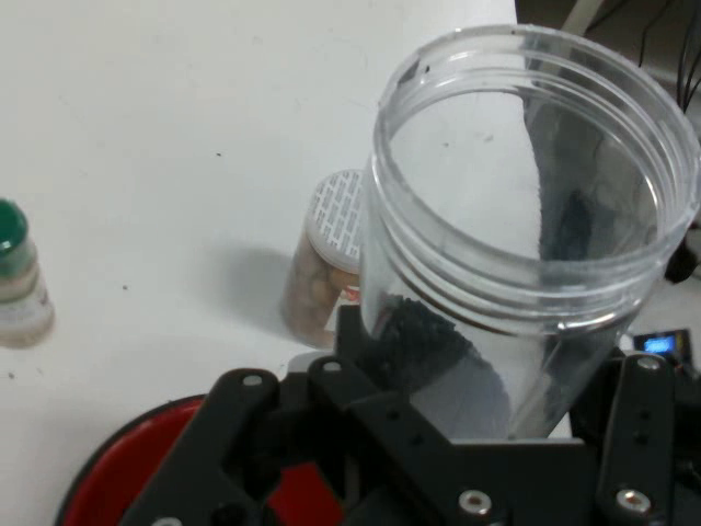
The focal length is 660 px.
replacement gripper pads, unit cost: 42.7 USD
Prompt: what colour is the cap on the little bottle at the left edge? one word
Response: Green

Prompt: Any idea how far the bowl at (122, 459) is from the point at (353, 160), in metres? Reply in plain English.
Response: ~0.311 meters

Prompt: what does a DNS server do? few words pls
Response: Translates domain names to IP addresses

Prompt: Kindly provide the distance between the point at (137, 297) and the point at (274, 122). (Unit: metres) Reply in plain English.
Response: Close to 0.198 meters.

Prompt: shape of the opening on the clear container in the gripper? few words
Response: Round, like a circle

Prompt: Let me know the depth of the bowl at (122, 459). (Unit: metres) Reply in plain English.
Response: About 0.342 meters from the camera.

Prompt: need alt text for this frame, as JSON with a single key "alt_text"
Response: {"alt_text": "A black gripper holding an open clear plastic jar above a white table, with two smaller containers and a red dish nearby"}

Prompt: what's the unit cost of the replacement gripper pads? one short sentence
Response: The replacement gripper pads cost 42.7 USD each.

